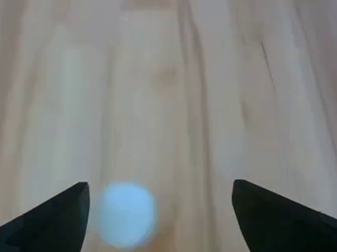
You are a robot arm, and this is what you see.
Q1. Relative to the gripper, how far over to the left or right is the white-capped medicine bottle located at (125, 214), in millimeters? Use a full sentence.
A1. The sideways correction needed to align the end effector with the white-capped medicine bottle located at (125, 214) is 14 millimeters left.

